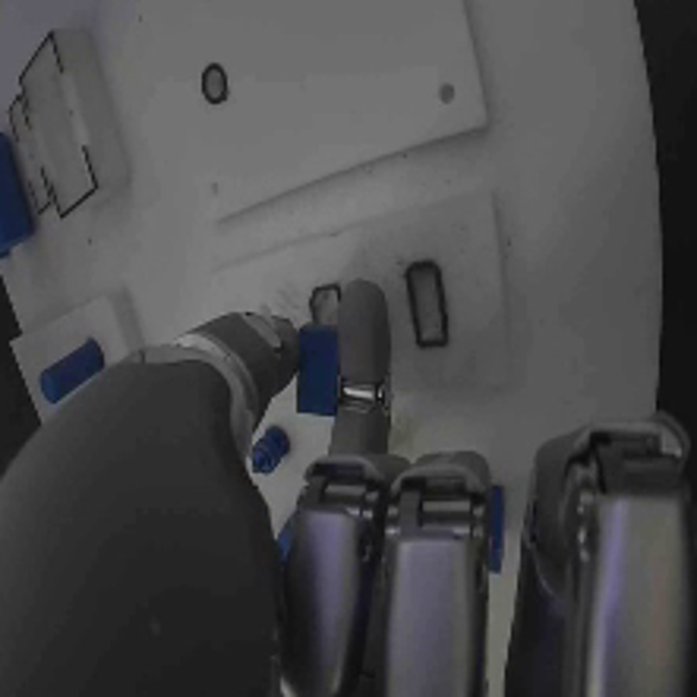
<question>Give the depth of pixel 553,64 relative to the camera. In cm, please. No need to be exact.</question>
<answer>about 11 cm</answer>
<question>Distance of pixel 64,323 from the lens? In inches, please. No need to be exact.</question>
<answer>about 9 in</answer>
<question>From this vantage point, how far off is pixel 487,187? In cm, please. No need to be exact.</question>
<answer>about 13 cm</answer>
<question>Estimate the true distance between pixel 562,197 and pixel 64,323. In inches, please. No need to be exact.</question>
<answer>about 10 in</answer>
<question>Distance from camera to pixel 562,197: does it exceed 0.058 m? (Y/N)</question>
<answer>Y</answer>
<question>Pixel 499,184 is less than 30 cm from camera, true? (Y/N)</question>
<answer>Y</answer>
